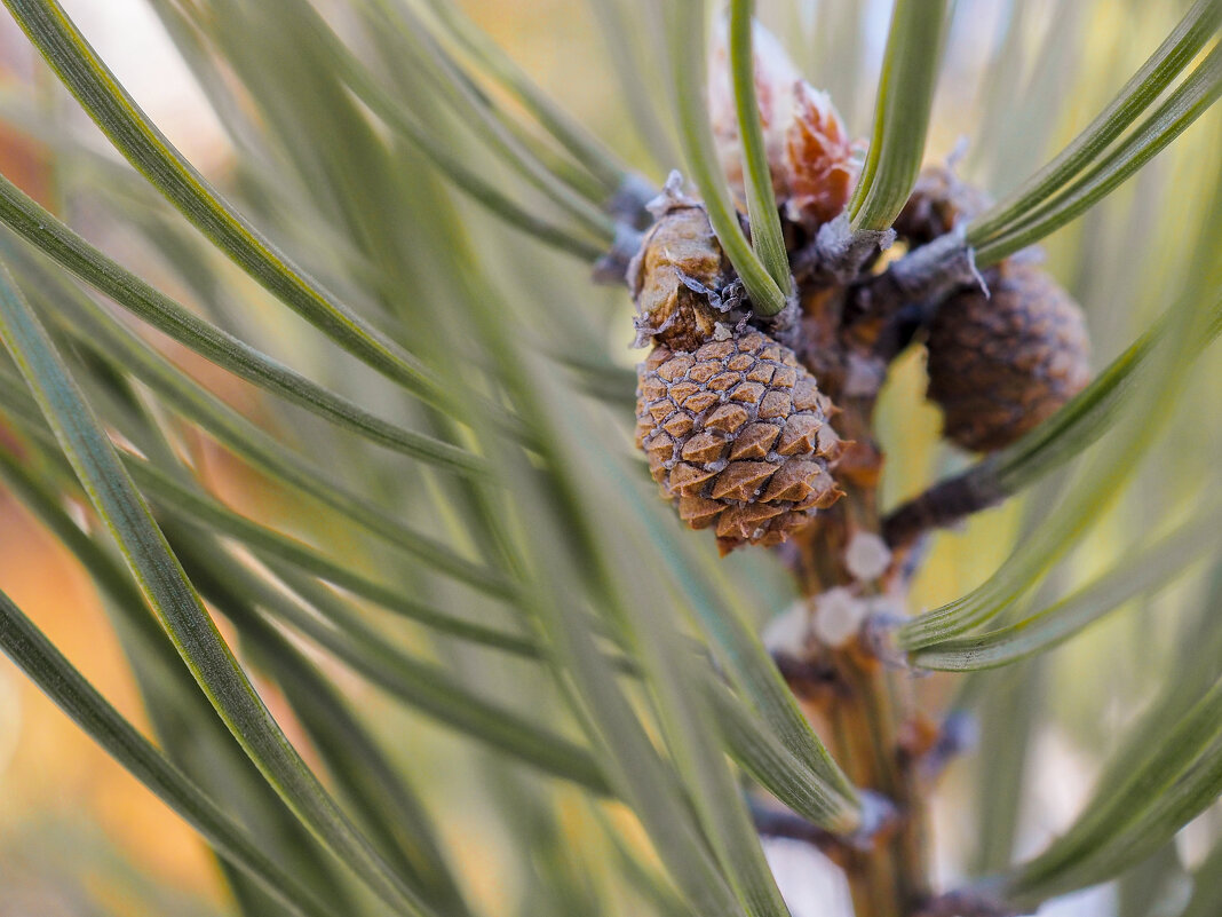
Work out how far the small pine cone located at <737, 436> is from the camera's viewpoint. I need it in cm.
6.2 cm
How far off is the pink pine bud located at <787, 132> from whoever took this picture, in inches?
2.7 in
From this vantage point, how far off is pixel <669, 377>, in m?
0.063 m
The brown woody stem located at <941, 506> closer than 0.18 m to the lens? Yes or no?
yes
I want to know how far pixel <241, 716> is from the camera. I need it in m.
0.057 m
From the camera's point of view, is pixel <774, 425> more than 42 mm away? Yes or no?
yes
